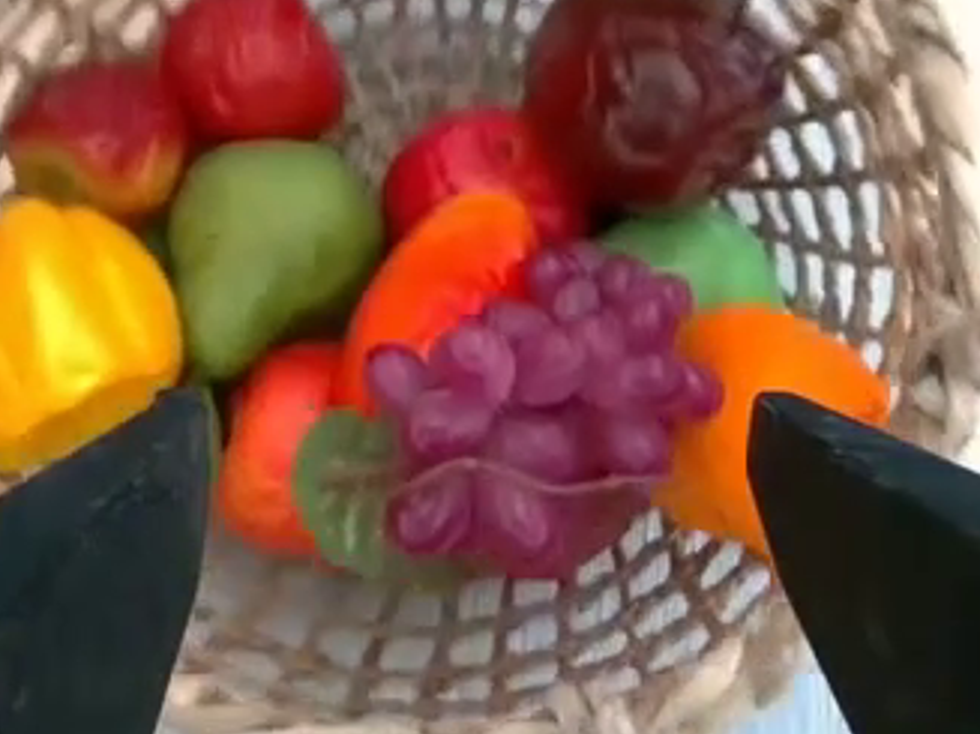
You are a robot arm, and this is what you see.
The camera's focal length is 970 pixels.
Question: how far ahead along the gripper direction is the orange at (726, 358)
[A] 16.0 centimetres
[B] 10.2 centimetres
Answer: [A] 16.0 centimetres

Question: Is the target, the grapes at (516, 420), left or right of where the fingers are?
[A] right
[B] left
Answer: [A] right

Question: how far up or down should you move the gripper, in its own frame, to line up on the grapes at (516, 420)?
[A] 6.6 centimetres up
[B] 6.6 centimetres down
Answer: [B] 6.6 centimetres down

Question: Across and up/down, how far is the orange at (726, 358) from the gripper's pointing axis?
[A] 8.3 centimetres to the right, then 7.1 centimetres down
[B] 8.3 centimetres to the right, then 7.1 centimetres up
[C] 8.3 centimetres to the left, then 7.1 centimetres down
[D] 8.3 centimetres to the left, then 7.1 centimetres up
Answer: [A] 8.3 centimetres to the right, then 7.1 centimetres down

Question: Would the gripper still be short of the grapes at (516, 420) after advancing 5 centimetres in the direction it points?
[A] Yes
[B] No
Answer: [A] Yes

